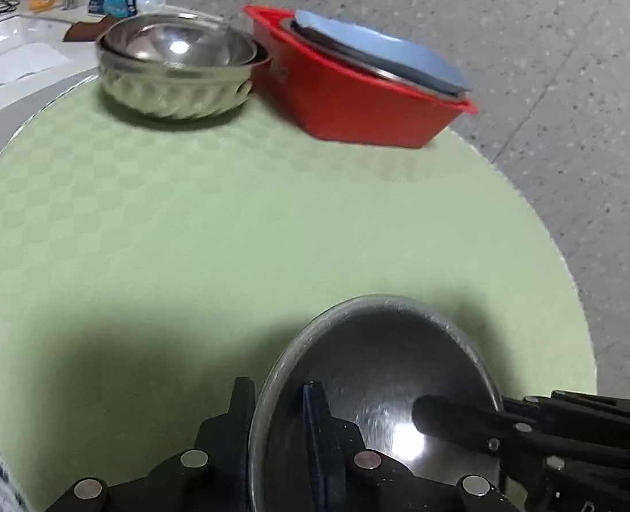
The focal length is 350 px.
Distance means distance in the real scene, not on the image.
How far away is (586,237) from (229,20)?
3.156ft

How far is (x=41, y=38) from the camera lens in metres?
0.59

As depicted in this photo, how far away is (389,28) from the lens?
2.069 ft

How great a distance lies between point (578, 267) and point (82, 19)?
1422 millimetres

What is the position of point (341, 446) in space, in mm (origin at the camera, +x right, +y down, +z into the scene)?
(7, 48, 85)

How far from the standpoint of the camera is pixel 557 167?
0.64 m

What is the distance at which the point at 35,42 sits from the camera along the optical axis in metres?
0.57

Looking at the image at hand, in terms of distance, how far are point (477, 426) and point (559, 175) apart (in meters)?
0.73

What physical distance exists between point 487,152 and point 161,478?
80.5cm

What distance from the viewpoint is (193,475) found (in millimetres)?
68

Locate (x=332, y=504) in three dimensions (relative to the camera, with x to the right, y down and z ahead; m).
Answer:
(0.005, 0.053, 0.066)

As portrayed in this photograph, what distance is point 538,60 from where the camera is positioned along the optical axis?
1.738 feet

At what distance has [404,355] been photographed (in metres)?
0.15

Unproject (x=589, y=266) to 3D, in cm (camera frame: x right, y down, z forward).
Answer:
(66.6, -0.1, 71.2)

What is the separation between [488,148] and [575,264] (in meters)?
0.36

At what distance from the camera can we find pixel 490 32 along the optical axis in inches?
21.42

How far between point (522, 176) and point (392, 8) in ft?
1.42

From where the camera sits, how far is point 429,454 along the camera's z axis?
145mm
